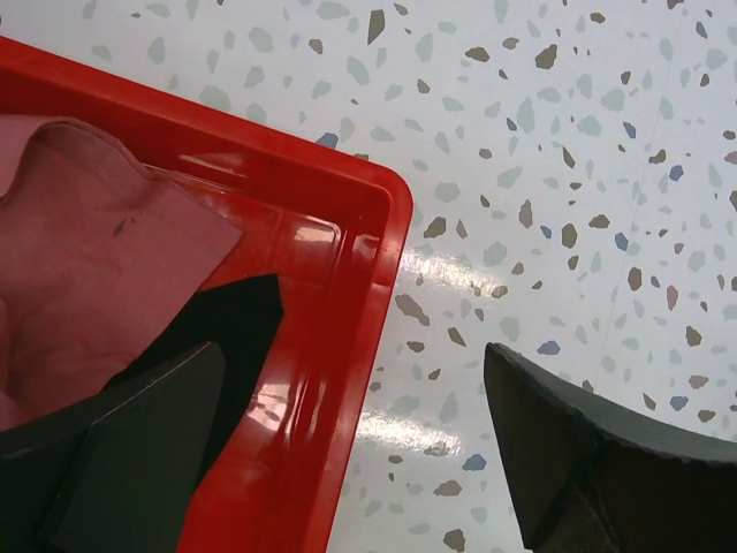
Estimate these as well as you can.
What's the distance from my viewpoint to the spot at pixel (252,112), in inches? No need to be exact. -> 11 in
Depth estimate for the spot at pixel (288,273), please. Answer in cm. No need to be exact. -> 29 cm
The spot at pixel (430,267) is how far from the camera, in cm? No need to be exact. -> 32 cm
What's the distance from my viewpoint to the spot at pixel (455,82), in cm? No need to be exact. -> 32 cm
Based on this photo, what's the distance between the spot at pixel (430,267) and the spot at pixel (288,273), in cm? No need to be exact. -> 10 cm
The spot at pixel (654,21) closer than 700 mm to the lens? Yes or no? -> yes
